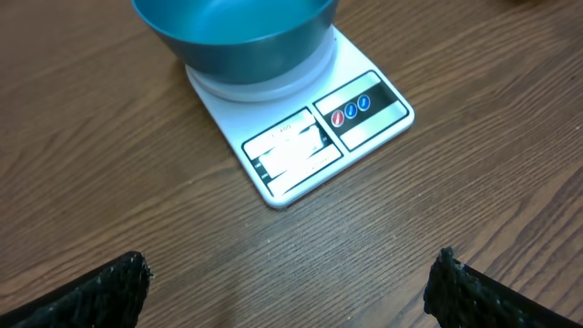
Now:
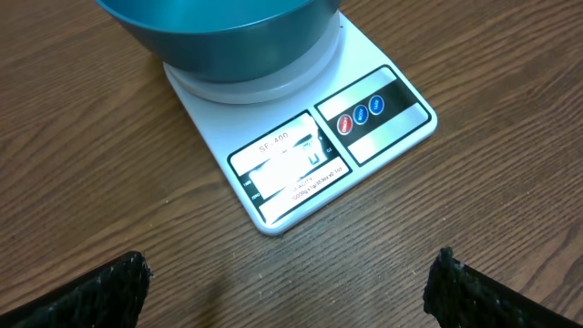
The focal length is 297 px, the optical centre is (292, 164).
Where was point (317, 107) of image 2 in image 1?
[315, 104]
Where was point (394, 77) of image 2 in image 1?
[379, 80]
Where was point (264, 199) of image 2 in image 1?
[272, 177]
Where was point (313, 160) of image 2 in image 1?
[312, 147]
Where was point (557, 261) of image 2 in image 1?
[510, 226]
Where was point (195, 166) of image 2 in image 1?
[213, 154]
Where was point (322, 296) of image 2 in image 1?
[319, 256]
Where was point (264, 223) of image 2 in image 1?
[272, 197]
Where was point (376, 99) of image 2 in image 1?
[364, 98]
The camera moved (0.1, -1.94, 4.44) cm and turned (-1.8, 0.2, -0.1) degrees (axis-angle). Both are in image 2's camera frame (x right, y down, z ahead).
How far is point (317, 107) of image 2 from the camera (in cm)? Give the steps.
Match in image 1: (315, 104)
Lens distortion: small
Without the rotation = (315, 104) rotated by (1.8, -0.2, 0.1) degrees = (314, 94)
Parallax in y = 94 - 107 = -13 px
Pixels from centre = 94 - 164 = -70 px
Depth = (focal length * move down - pixels from centre * move ahead) / parallax = (297 * (-1.94) - (-70) * 4.44) / (-13) = (-576.18 - (-310.8)) / (-13) = -265.38 / (-13) = 20.4 cm
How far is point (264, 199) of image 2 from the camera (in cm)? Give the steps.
Match in image 1: (272, 177)
Lens distortion: small
Without the rotation = (272, 177) rotated by (1.8, -0.2, 0.1) degrees = (271, 168)
Parallax in y = 168 - 199 = -31 px
Pixels from centre = 168 - 164 = 4 px
Depth = (focal length * move down - pixels from centre * move ahead) / parallax = (297 * (-1.94) - 4 * 4.44) / (-31) = (-576.18 - 17.76) / (-31) = -593.94 / (-31) = 19.2 cm
